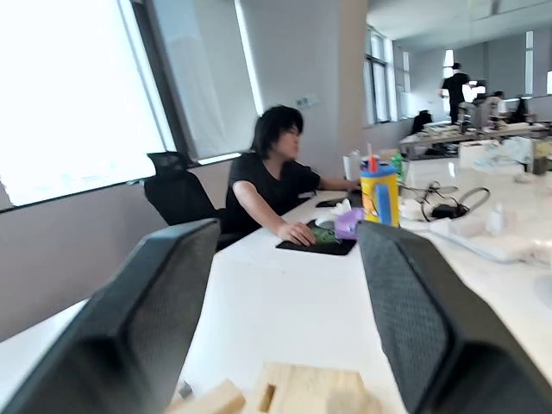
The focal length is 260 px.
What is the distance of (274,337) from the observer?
1.435 ft

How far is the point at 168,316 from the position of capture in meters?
0.066

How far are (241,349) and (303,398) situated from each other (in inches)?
5.98

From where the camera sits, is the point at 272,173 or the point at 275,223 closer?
the point at 275,223

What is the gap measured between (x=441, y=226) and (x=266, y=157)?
726 mm

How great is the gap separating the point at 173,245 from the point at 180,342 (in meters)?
0.027

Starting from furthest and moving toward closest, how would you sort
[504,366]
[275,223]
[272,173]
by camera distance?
[272,173] → [275,223] → [504,366]

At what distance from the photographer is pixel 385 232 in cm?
7.7

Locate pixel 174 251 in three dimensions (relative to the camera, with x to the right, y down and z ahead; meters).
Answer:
(-0.028, 0.008, 0.069)

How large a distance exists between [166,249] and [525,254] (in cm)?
69.7

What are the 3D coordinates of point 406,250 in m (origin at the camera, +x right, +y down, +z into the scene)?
(0.032, 0.008, 0.066)

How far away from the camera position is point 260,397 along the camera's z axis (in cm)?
31.4

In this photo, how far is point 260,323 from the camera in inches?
18.70

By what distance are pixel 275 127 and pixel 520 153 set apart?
4.047 feet

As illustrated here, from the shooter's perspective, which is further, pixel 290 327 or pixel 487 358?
pixel 290 327

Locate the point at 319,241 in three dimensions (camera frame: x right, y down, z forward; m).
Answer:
(0.121, 0.068, 0.799)

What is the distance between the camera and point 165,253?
68 mm

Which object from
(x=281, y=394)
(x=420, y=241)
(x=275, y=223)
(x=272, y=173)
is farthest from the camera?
(x=272, y=173)

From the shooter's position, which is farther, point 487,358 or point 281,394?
point 281,394

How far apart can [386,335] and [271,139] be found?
3.602ft

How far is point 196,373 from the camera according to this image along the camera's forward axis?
39.4cm

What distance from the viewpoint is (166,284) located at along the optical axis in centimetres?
6.5

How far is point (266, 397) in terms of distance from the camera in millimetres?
312
